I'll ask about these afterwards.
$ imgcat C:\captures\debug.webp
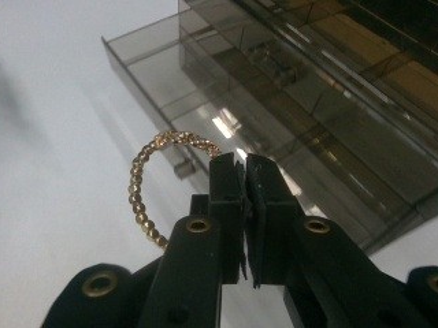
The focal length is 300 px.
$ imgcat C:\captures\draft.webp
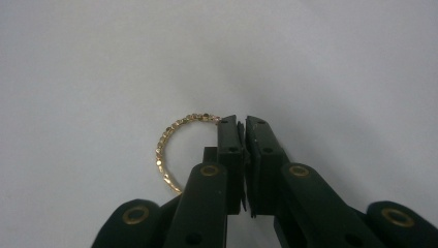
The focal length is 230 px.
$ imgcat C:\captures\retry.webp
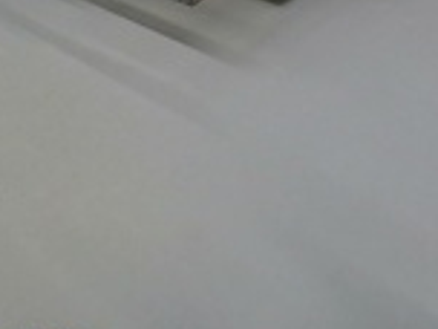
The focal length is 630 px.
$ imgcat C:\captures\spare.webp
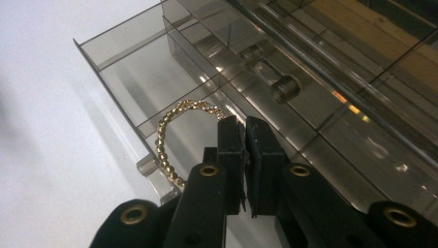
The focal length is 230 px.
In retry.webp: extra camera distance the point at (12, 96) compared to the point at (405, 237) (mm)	52
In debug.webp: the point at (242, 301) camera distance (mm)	189
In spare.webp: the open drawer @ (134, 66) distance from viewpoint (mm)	222
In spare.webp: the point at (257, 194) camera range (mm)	78
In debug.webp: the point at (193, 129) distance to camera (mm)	261
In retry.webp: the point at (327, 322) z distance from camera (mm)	196
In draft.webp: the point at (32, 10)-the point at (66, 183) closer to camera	point at (66, 183)
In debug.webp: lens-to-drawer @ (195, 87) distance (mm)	289
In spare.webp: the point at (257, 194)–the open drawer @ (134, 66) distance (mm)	192
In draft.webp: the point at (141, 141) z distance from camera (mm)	119
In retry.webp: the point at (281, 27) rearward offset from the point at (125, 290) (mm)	105
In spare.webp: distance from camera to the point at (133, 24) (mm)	167
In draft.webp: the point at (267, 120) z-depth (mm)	123
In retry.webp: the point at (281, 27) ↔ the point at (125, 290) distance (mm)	161
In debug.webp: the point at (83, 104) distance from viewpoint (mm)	267
